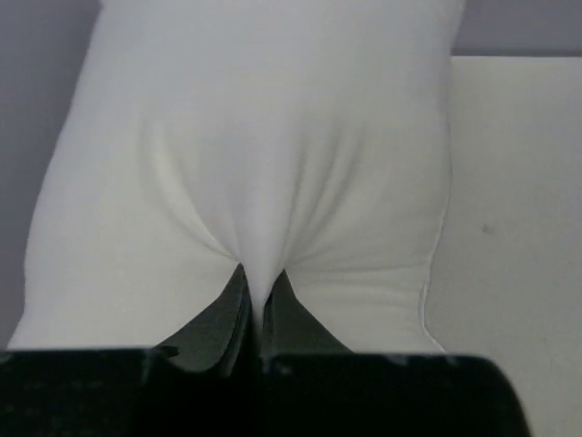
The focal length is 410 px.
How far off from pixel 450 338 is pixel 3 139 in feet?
1.756

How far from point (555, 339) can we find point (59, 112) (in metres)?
0.642

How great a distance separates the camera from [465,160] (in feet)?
1.752

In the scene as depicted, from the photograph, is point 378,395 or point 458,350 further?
point 458,350

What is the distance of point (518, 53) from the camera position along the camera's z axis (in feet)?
1.895

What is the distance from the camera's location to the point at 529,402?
1.430 ft

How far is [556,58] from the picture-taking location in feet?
1.869

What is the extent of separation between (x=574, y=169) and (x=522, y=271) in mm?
152

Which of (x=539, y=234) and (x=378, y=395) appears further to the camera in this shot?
(x=539, y=234)

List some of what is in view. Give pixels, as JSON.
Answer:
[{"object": "pillow", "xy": [272, 147]}]

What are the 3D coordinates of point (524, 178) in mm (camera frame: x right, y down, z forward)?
(293, -50, 518)

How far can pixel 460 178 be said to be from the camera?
0.527 meters

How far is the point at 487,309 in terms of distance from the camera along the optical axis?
0.471 m

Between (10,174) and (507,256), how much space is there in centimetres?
57.4

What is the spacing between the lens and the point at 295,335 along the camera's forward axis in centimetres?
8.3

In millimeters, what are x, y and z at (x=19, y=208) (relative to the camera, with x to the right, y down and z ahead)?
(-306, -11, 448)

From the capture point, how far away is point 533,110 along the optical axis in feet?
1.796
